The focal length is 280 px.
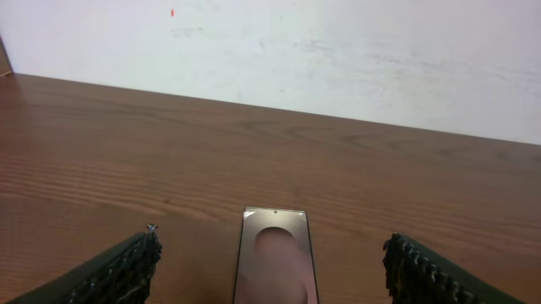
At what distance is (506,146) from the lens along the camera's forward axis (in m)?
0.620

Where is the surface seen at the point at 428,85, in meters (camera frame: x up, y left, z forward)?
(0.144, -0.336, 0.588)

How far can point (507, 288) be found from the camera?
0.953 feet

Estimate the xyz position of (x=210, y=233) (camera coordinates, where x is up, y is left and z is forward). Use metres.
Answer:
(-0.089, 0.067, 0.301)

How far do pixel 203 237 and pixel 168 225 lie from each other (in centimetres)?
4.3

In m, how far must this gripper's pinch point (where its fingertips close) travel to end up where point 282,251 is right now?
0.210

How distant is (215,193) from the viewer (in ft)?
1.164

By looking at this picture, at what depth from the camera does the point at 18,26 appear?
0.537m

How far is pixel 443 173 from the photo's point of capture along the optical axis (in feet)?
1.565

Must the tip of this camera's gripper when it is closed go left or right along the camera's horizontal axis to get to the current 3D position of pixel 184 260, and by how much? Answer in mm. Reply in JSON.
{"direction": "left", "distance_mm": 85}

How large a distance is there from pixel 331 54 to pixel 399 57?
0.139 metres

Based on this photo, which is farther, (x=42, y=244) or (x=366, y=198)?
(x=366, y=198)

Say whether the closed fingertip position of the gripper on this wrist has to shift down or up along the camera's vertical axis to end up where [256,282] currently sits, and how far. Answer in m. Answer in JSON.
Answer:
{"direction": "down", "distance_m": 0.089}

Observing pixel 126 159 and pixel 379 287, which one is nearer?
pixel 379 287

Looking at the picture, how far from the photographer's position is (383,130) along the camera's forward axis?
597 mm

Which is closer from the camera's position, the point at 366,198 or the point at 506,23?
the point at 366,198

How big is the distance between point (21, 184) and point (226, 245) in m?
0.259

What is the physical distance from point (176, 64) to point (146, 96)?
94 mm

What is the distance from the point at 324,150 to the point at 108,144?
34.8 centimetres

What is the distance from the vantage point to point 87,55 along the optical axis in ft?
1.841

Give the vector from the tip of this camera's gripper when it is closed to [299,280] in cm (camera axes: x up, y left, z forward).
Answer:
(-9.1, -2.8, 17.1)

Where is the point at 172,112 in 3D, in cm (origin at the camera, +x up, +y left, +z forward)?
(7.7, 19.3, 53.3)

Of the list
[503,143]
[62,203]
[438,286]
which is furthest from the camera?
[503,143]

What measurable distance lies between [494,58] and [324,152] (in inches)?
16.54

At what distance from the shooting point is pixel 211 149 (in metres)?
0.441

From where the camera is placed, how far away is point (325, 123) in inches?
23.06

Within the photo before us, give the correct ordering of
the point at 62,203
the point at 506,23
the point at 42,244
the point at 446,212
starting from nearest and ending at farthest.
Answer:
the point at 42,244 → the point at 62,203 → the point at 446,212 → the point at 506,23
